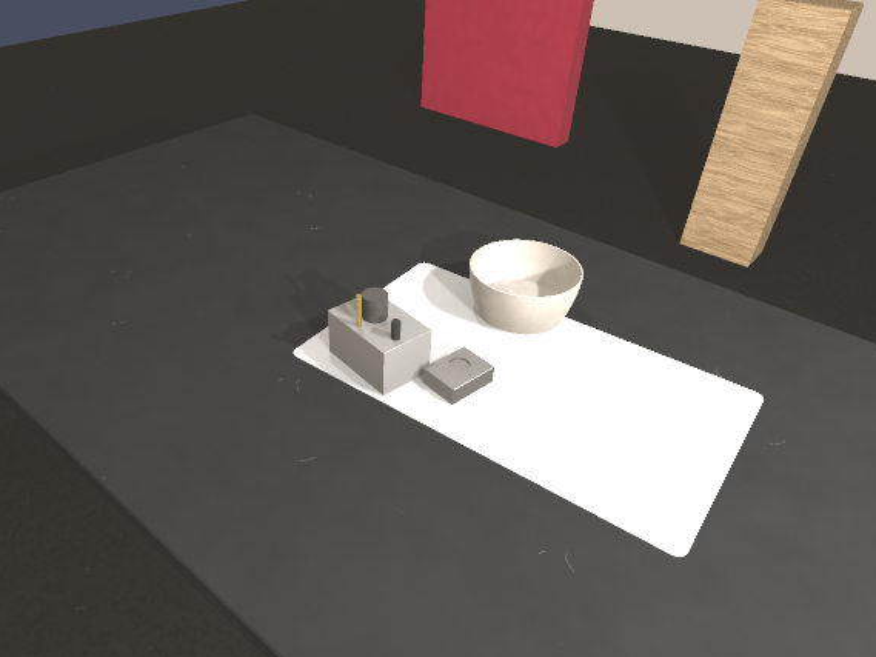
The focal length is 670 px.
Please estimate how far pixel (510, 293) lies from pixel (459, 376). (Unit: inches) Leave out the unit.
8.4

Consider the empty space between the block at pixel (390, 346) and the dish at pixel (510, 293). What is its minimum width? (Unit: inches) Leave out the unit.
4.4

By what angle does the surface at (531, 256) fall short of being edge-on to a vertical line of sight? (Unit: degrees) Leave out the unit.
9

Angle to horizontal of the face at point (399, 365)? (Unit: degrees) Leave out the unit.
90

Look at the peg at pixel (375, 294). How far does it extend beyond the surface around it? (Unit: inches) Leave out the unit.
1.2

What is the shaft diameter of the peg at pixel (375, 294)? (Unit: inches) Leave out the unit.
1.2

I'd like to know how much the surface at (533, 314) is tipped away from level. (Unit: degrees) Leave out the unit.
79

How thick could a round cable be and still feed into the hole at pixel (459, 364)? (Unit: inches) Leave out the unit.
1.0

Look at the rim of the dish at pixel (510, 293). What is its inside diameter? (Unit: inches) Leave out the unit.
5.5

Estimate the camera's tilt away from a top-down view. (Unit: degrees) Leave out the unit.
54

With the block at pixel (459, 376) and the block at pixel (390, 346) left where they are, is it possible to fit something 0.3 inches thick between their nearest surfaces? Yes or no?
yes

